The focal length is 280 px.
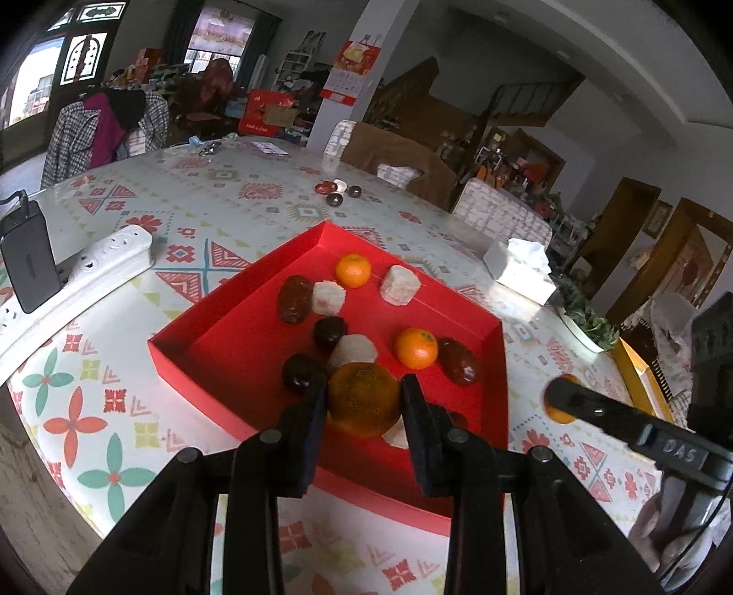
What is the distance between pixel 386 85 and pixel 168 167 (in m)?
3.466

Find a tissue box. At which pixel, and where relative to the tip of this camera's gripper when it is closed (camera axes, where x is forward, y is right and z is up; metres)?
(517, 271), offset (0.318, 0.273, 0.102)

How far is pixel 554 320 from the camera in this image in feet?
1.553

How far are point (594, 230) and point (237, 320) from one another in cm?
433.8

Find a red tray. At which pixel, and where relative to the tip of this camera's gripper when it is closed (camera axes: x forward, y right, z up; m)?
[220, 316], offset (0.060, -0.107, 0.029)

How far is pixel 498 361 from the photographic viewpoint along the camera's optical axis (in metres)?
0.246

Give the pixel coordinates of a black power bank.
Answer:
(27, 261)

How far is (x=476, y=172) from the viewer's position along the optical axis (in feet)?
7.360

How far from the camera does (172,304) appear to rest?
0.188 meters

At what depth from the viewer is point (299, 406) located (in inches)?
3.80

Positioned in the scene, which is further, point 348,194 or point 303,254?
point 348,194

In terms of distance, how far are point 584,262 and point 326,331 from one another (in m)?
4.070

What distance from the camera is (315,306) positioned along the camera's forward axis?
23.4 centimetres

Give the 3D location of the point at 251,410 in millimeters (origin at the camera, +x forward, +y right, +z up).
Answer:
(154, -69, -62)

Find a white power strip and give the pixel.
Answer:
[78,271]

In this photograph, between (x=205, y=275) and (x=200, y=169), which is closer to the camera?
(x=205, y=275)

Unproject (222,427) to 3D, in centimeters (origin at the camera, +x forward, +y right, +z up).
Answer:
(13.9, -8.3, -6.9)

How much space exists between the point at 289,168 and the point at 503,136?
282.2 cm

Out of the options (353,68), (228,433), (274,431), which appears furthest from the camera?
(353,68)

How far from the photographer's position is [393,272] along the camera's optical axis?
0.910ft

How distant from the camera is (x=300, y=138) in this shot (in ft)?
7.289

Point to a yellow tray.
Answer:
(634,371)
